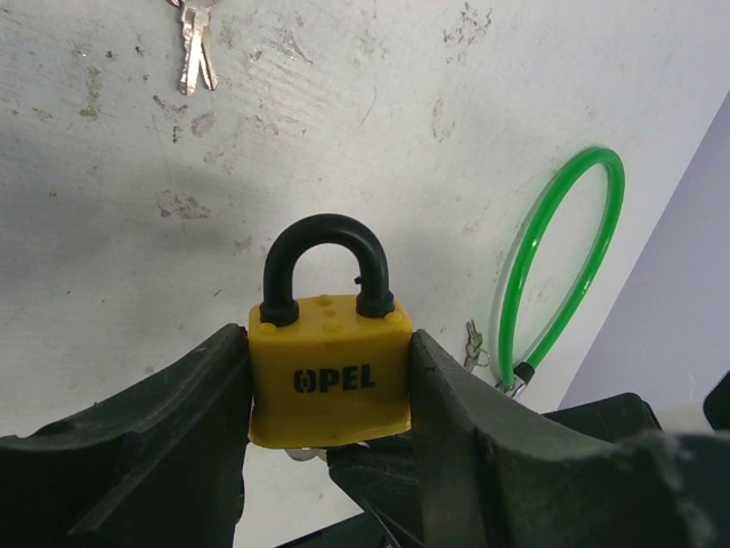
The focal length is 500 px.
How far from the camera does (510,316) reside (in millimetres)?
407

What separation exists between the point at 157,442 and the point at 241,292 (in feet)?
0.520

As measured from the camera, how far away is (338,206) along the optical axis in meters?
0.245

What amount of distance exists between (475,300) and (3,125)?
322 millimetres

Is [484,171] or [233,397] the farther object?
[484,171]

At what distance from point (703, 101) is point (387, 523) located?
60.5 centimetres

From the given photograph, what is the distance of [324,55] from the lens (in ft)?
0.668

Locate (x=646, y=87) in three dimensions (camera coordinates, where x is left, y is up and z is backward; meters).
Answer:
(-0.247, 0.164, -0.443)

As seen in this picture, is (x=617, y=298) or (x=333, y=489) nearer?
(x=333, y=489)

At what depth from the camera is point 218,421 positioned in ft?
0.330

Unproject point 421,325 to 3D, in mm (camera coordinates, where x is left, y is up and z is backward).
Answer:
(-40, -37, -352)

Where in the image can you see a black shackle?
(324, 246)

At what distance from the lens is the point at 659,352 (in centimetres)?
67.2

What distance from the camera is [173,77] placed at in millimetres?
166

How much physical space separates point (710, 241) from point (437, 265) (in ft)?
1.678

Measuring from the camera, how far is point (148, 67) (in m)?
0.159

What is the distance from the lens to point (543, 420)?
0.081 metres

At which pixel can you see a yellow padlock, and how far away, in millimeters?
(330, 377), 129 millimeters

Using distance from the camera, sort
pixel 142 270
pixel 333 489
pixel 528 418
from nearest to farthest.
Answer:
pixel 528 418
pixel 142 270
pixel 333 489
